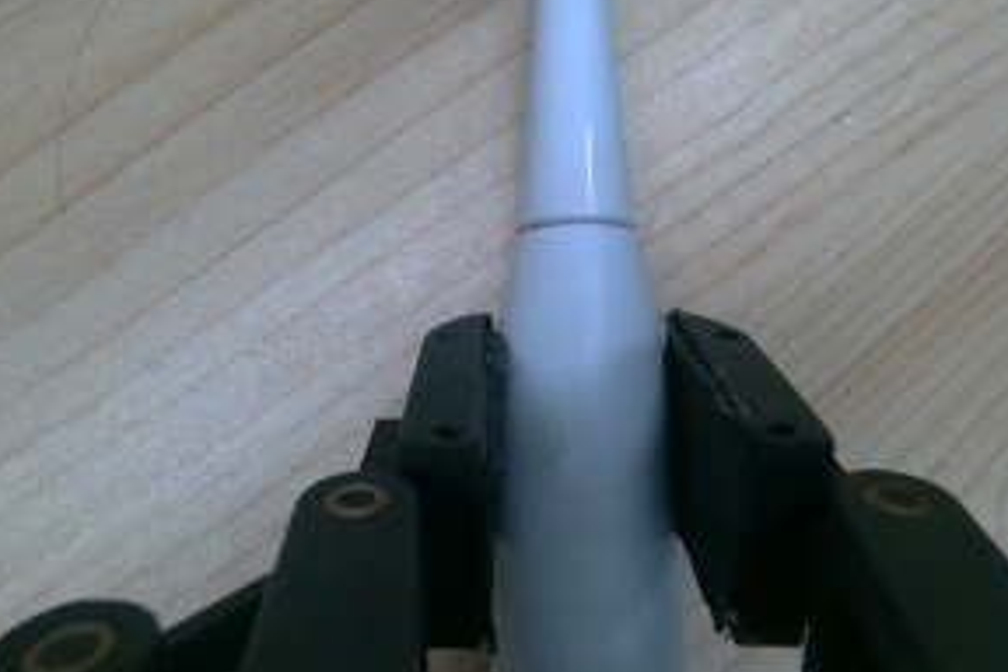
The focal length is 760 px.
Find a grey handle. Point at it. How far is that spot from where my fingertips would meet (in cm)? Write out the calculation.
Where the fingertips would meet: pixel (565, 387), depth ≈ 11.4 cm
Grey handle: pixel (582, 425), depth ≈ 8.3 cm
Forward = object depth − fingertip depth = 8.3 − 11.4 = -3.1 cm
Right of the fingertips ≈ -0.1 cm
Down from the fingertips ≈ 0.2 cm
Distance = √(forward² + right² + down²) = √((-3.1)² + (-0.1)² + 0.2²) = 3.1 cm
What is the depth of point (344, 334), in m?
0.11
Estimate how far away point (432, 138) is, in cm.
11.4
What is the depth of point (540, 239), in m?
0.09
